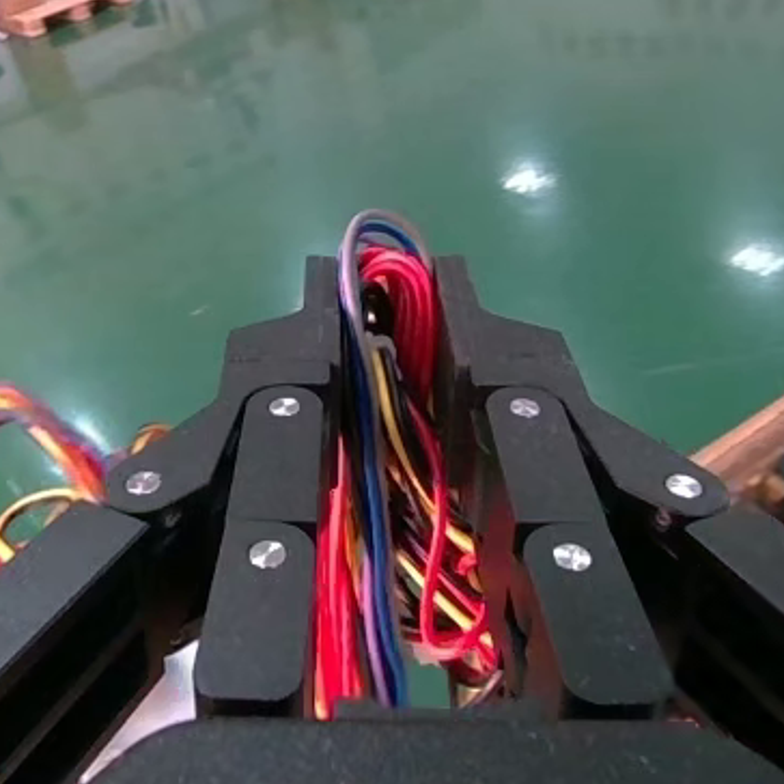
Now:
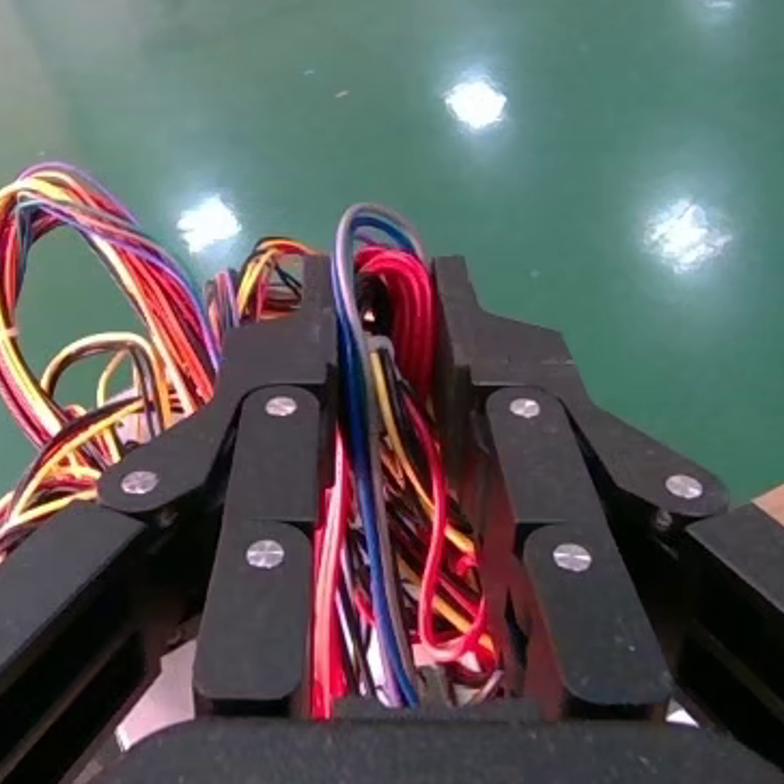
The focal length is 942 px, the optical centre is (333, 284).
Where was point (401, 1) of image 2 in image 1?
[250, 220]
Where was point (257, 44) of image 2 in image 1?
[118, 266]
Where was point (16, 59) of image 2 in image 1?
out of view
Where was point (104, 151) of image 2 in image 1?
out of view
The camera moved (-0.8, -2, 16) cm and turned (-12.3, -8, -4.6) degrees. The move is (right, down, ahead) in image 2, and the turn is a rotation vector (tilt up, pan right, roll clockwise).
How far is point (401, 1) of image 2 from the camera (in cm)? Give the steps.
In image 1: (250, 220)
Lens distortion: small
With the camera's turn undone = (250, 220) rotated by (12.3, 8, 4.6) degrees = (395, 9)
Disparity in y = 9 − 1 = 8 px, too small to triangulate
Depth ≈ 278.3 cm
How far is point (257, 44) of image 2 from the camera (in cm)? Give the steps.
In image 1: (118, 266)
Lens distortion: small
With the camera's turn undone = (118, 266) rotated by (12.3, 8, 4.6) degrees = (259, 50)
Disparity in y = 50 − 44 = 6 px, too small to triangulate
Depth ≈ 283.1 cm
